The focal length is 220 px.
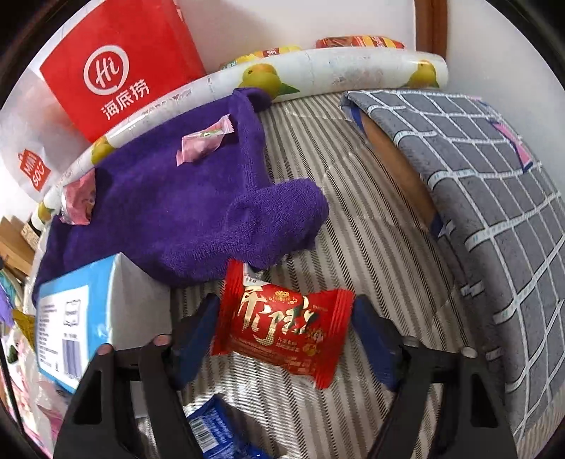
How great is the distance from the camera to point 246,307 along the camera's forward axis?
0.335ft

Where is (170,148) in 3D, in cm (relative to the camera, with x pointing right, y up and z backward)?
(-14.7, 11.6, -22.7)

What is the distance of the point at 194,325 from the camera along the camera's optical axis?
7.8 cm

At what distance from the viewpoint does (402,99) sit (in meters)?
0.160

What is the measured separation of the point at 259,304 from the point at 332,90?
0.927 feet

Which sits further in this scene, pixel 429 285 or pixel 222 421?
pixel 429 285

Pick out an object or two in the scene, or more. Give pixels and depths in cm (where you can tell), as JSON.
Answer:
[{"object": "grey checked cushion", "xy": [494, 198]}, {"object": "blue packet", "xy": [212, 431]}, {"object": "red snack packet", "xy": [283, 327], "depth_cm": 9.4}]

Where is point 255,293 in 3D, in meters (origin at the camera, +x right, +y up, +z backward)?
(-0.016, -0.027, -0.105)

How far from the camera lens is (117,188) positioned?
224 millimetres

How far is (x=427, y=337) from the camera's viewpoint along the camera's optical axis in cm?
9.9

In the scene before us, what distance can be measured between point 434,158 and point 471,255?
6.6 centimetres

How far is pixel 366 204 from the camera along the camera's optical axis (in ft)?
0.497

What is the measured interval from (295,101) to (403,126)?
172 millimetres

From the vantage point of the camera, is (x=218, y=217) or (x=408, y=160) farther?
(x=218, y=217)

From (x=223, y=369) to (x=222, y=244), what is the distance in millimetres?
76

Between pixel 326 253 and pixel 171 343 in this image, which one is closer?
pixel 171 343

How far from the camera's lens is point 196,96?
20.5 centimetres

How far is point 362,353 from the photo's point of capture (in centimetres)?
10.4
